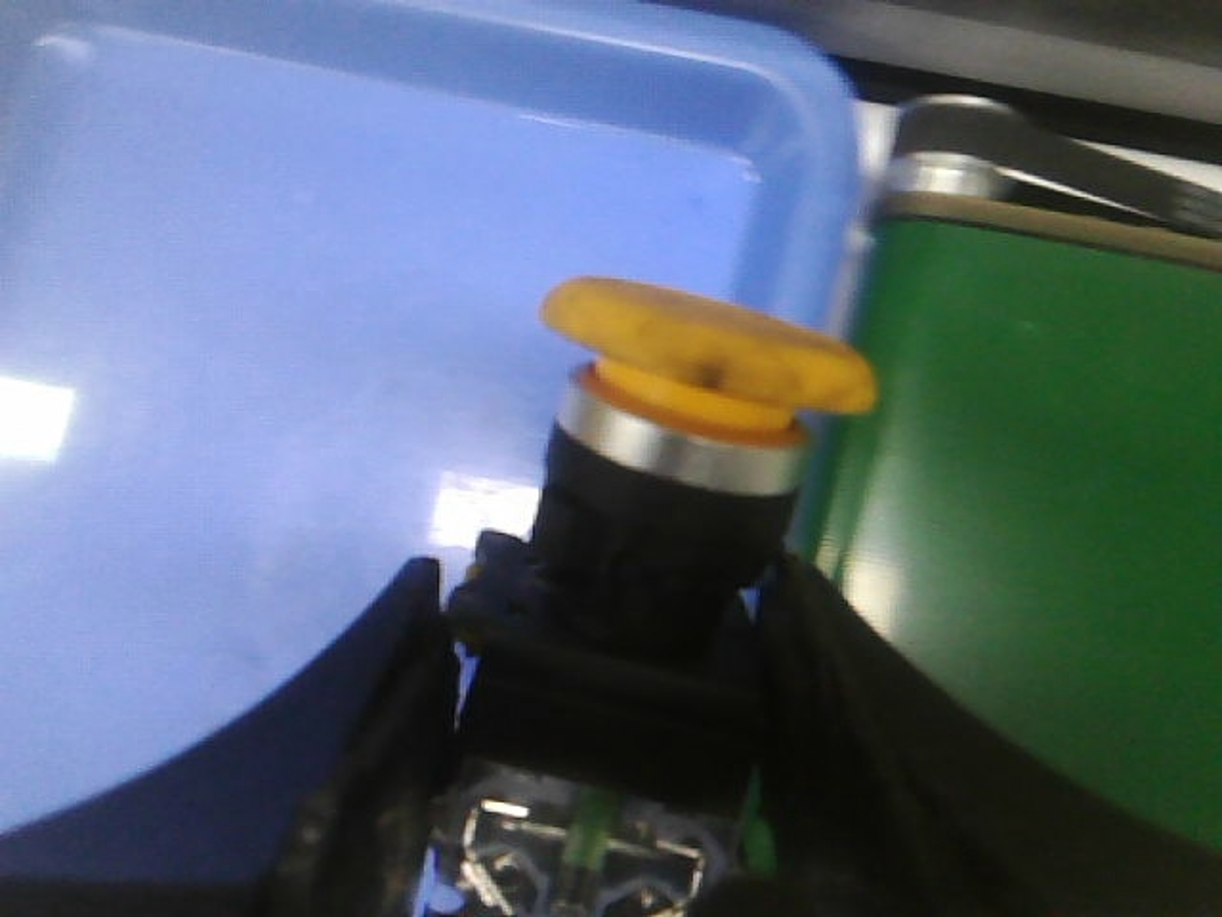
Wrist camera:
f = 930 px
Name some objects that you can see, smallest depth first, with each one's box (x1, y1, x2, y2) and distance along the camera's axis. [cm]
green box: [808, 193, 1222, 850], 19.3 cm
blue plastic tray: [0, 0, 855, 829], 27.2 cm

